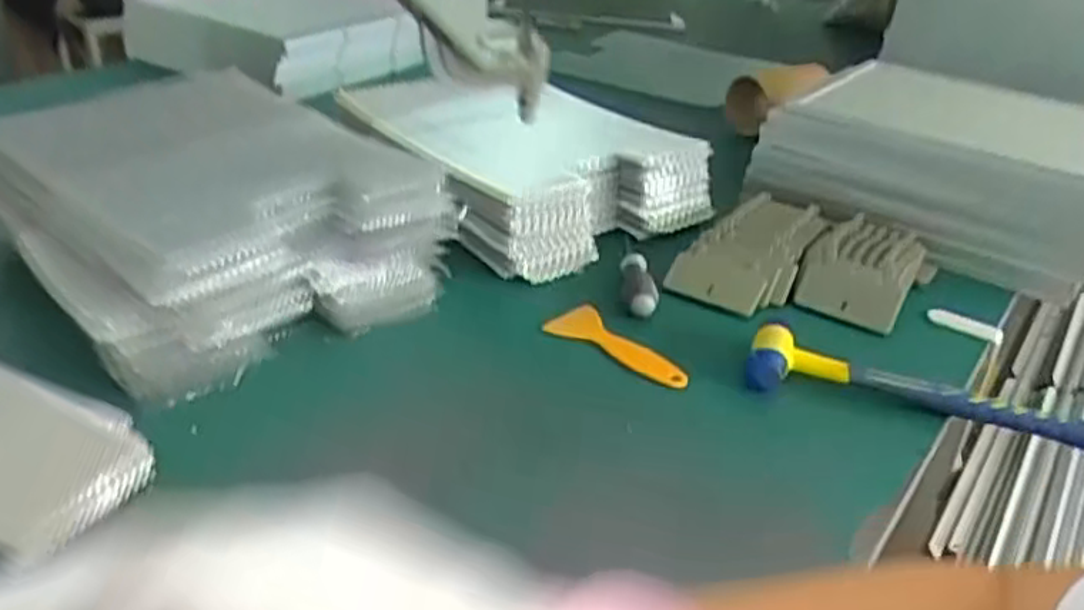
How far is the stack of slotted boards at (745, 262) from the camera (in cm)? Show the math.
Endpoints: (768, 194), (706, 304)
True size ~ 11.8 cm
Size in the image = sqrt((768 - 706)**2 + (304 - 194)**2) = 126 px
Focal length ~ 870 px
Distance from the camera = focal length * true size / size in the image = 870 * 11.8 / 126 = 81.5 cm
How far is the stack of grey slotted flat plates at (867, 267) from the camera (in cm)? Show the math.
Endpoints: (805, 250), (911, 288)
True size ~ 10.2 cm
Size in the image = sqrt((911 - 805)**2 + (288 - 250)**2) = 113 px
Distance from the camera = focal length * true size / size in the image = 870 * 10.2 / 113 = 78.5 cm
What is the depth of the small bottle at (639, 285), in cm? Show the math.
Endpoints: (626, 254), (649, 317)
True size ~ 5.8 cm
Size in the image = sqrt((649 - 626)**2 + (317 - 254)**2) = 67 px
Distance from the camera = focal length * true size / size in the image = 870 * 5.8 / 67 = 75.3 cm
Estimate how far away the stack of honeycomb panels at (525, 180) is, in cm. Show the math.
Endpoints: (359, 121), (709, 142)
True size ~ 36.1 cm
Size in the image = sqrt((709 - 359)**2 + (142 - 121)**2) = 351 px
Distance from the camera = focal length * true size / size in the image = 870 * 36.1 / 351 = 89.5 cm
